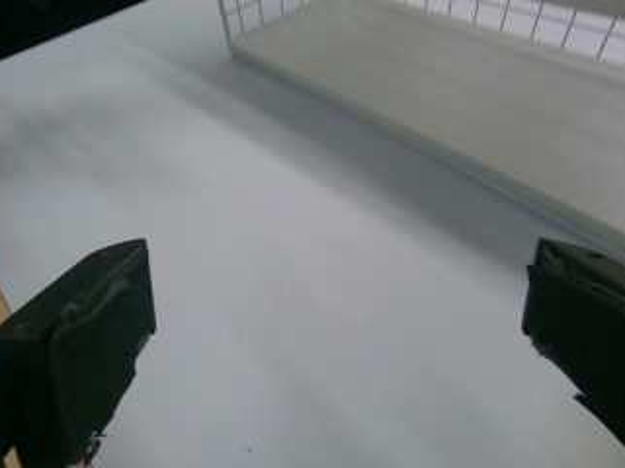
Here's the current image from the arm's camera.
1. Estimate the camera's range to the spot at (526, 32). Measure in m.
about 0.359 m
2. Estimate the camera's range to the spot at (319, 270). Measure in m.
about 0.231 m
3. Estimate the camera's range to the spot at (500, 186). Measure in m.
about 0.249 m
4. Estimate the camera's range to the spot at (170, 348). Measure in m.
about 0.210 m
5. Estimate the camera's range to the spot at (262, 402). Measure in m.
about 0.189 m
